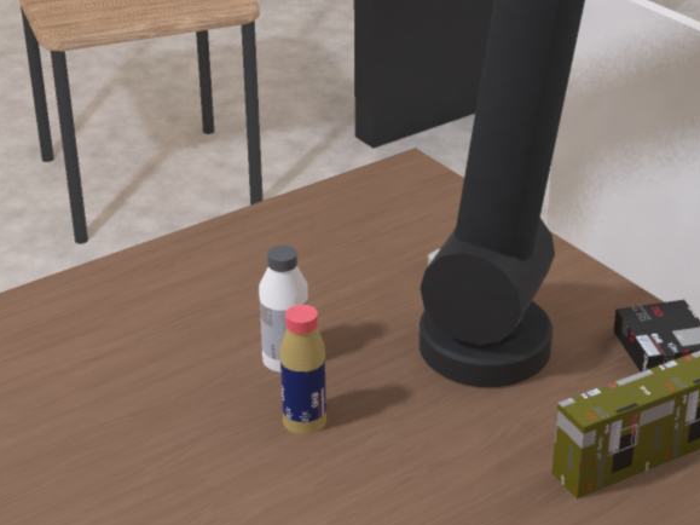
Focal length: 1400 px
Which of the surface at (631, 80) or the surface at (513, 288) is the shorter distance from the camera?
Answer:
the surface at (513, 288)
Give me the depth of the box at pixel (663, 333).
Answer:
1.45 m
Report the depth value at the bottle at pixel (302, 371).
Answer:
1.33 m
How far is the surface at (496, 188) from where the picture was taken?
Answer:
1.33 m
How far is the surface at (285, 350) from me, looking through this camera?
Answer:
1.33 m
